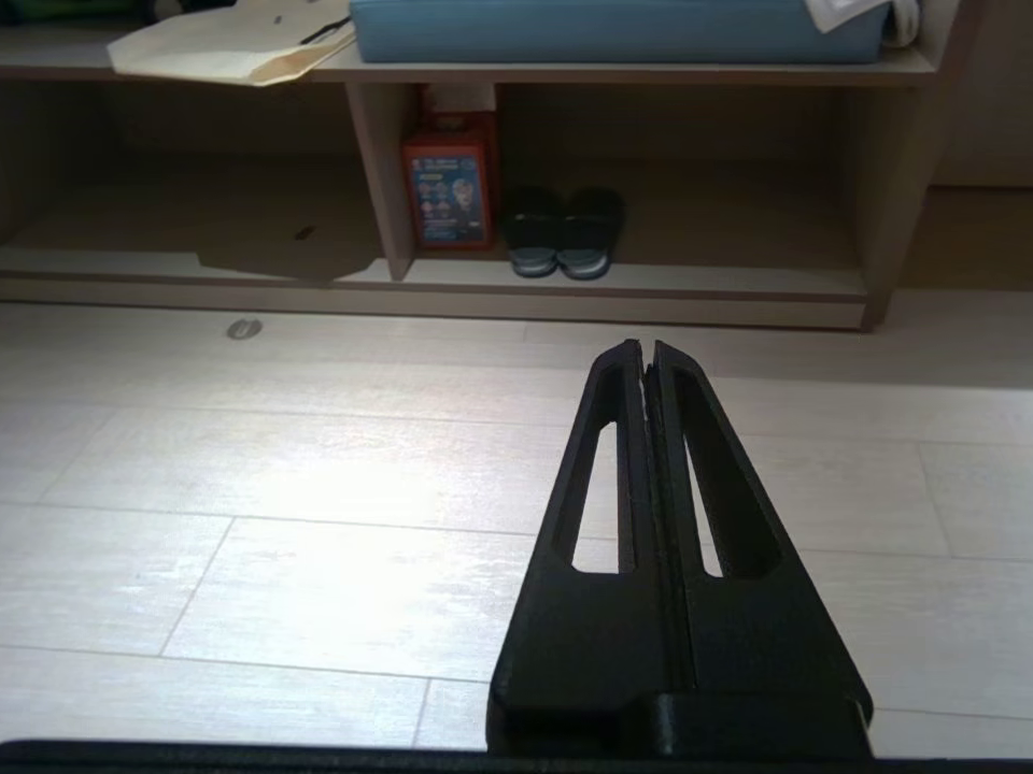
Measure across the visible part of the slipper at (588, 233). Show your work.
Actual span ≈ 9.7 cm
Opposite edges: (563, 228), (617, 239)
Span in pixels = √((617 − 563)² + (239 − 228)²) = 55 px
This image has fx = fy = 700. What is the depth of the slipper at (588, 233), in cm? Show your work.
Distance = focal length × actual span / span in pixels = 700 × 9.7 / 55 = 123.5 cm
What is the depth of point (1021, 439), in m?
1.00
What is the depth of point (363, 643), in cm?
79.5
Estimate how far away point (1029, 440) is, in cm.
100.2
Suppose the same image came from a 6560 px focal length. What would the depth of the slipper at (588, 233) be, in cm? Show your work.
Distance = focal length × actual span / span in pixels = 6560 × 9.7 / 55 = 1156.9 cm
